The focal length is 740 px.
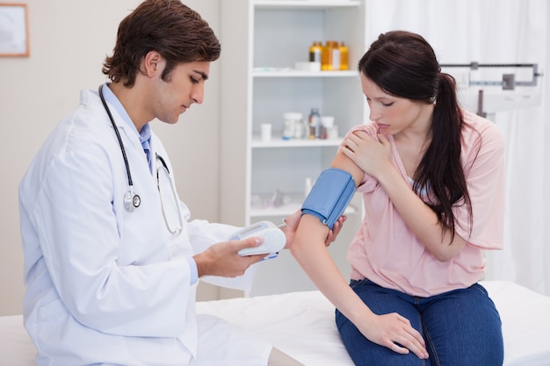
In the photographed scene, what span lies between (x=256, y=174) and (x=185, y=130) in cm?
39

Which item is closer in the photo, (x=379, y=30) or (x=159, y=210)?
(x=159, y=210)

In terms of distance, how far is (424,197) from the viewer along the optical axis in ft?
6.66

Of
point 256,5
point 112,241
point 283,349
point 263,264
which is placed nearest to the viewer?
point 112,241

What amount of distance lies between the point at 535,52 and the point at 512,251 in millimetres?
963

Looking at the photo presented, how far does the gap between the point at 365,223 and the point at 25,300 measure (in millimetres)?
977

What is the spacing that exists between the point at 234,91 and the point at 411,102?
1316 millimetres

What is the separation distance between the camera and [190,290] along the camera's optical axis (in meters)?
1.86

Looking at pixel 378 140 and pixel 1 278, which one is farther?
pixel 1 278

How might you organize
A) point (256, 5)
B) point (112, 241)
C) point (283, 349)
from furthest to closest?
point (256, 5), point (283, 349), point (112, 241)

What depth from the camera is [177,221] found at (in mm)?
1896

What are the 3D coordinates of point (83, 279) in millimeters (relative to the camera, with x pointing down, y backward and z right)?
(201, -1533, -397)

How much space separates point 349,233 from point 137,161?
5.75 ft

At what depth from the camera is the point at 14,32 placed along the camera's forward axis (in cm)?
305

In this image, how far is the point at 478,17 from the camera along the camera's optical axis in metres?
3.39

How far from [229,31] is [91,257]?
181 cm

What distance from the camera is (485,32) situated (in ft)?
11.3

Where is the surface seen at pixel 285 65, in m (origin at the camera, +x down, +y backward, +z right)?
(-0.54, -3.39, 0.05)

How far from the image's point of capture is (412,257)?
6.68ft

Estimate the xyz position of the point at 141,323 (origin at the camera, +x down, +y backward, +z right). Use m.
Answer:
(0.31, -1.62, -0.29)

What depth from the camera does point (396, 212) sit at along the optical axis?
2.03 m

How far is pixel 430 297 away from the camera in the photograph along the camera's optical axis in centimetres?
202

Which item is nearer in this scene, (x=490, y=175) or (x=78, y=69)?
(x=490, y=175)
